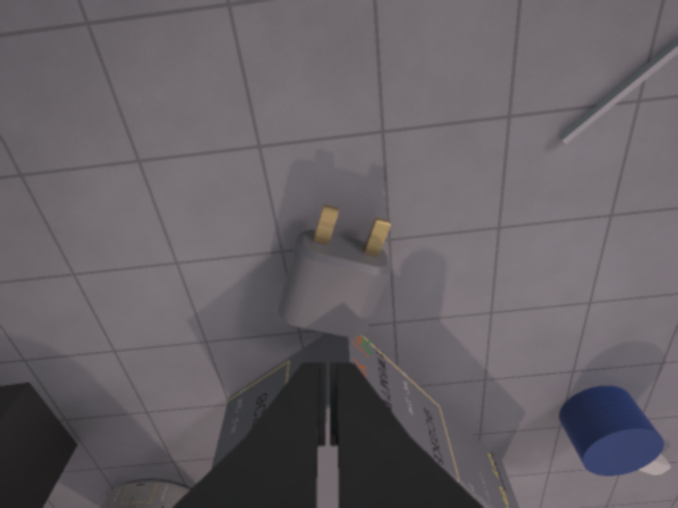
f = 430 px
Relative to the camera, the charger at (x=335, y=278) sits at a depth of 0.17 metres.
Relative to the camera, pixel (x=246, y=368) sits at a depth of 0.23 metres.
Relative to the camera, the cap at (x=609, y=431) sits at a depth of 0.23 metres.
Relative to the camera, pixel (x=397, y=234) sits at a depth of 0.19 metres.
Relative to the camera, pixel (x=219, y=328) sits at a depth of 0.22 metres.
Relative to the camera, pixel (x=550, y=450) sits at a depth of 0.28 metres.
